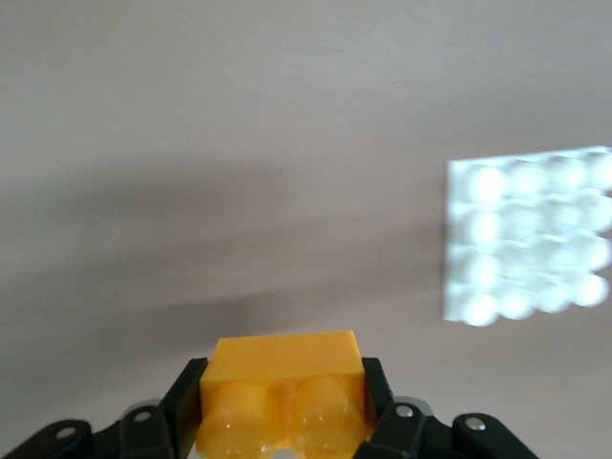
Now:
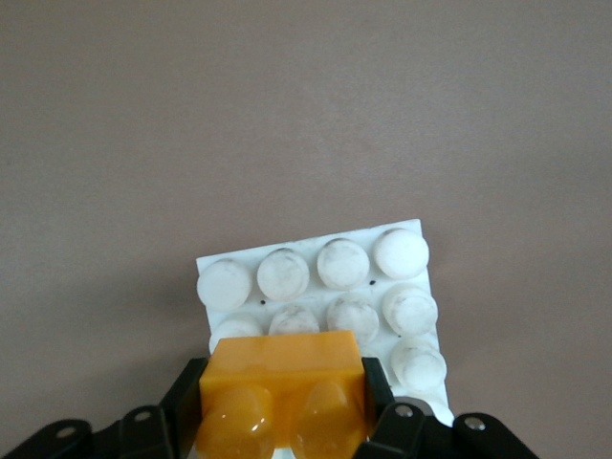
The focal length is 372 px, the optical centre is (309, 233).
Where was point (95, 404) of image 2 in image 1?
[354, 278]
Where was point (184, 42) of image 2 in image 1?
out of view
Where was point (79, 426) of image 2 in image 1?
on the gripper
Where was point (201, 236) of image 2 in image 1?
[459, 148]
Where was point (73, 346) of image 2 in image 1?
[345, 232]
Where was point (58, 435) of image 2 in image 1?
on the gripper
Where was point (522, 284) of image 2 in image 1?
out of view
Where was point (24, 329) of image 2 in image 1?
[307, 216]
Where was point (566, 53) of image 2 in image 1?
out of view
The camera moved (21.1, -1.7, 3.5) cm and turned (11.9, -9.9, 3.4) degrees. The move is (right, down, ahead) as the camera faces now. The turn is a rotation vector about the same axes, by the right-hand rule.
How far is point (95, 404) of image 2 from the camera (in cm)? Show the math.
In image 1: (354, 278)
Lens distortion: small
Without the rotation = (354, 278) rotated by (-11.9, 9.9, -3.4) degrees = (431, 358)
Parallax in x = 431 − 95 = 336 px
Pixels from centre = 431 − 309 = 122 px
Depth = (focal length × move right − pixels from centre × move ahead) / parallax = (372 × 21.1 − 122 × 3.5) / 336 = (7849.2 − 427) / 336 = 7422.2 / 336 = 22.1 cm
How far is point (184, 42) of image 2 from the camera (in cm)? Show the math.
In image 1: out of view, so can't triangulate
Depth by eye ≈ 20.6 cm
